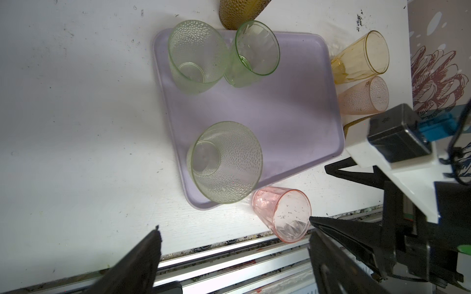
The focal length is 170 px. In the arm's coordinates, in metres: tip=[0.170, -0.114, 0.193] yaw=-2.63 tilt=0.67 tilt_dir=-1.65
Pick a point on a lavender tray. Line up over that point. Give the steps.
Lavender tray: at (287, 107)
Going straight down, the gripper lands at: (186, 186)
Gap right in the image ≈ 0.201 m
Gap up in the image ≈ 0.139 m
Image right, in the arm's axes = (cos(yaw), sin(yaw)) = (cos(-2.63), sin(-2.63)) = (-0.872, -0.490)
Image up, in the arm's axes = (-sin(yaw), cos(yaw)) = (0.490, -0.872)
Move = gap right * image right + gap up * image up = 0.201 * (-0.872, -0.490) + 0.139 * (0.490, -0.872) = (-0.107, -0.220) m
Goal = tip + move = (0.170, -0.114) + (-0.107, -0.220) = (0.063, -0.334) m
Distance to move = sqrt((-0.107)^2 + (-0.220)^2) = 0.245 m
Lined up to begin with (within 0.02 m)? 0.245 >= 0.02, so no
